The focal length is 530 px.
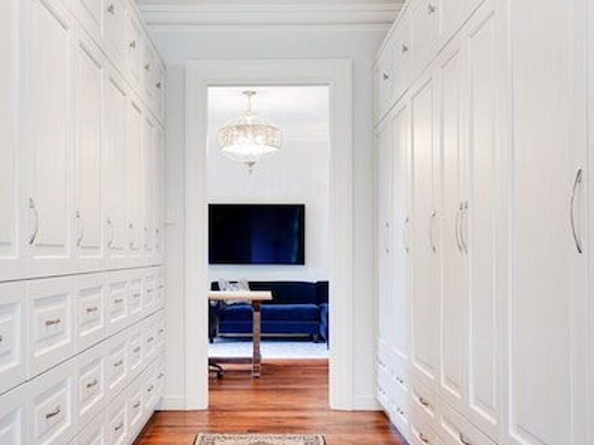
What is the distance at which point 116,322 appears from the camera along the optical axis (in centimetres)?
240

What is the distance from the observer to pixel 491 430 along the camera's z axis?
5.85 feet

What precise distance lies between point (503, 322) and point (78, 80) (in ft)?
5.60

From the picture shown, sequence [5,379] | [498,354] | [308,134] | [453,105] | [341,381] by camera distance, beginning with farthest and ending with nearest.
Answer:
[308,134] → [341,381] → [453,105] → [498,354] → [5,379]

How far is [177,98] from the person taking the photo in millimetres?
3707

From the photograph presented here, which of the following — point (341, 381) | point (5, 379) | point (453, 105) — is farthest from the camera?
point (341, 381)

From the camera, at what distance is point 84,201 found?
2001 mm

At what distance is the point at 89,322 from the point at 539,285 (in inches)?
62.8

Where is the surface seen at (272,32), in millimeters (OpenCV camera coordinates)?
(-178, -1327, 3756)

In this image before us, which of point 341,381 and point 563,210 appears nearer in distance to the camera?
point 563,210

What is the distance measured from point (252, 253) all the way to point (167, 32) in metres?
4.22

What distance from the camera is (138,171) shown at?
2894 millimetres

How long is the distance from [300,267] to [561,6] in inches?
252

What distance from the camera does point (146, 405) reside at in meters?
3.01

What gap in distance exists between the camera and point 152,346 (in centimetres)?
318

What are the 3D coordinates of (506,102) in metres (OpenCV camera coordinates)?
(0.65, -0.37, 1.71)

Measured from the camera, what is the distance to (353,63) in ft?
12.4

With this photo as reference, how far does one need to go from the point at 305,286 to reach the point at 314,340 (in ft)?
2.49

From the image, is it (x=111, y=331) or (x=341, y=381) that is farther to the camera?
(x=341, y=381)

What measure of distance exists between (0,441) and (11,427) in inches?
2.4

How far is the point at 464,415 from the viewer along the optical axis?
2.02 m

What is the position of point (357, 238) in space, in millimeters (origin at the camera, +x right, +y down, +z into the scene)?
(416, 117, 3727)

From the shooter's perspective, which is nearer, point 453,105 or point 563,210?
point 563,210
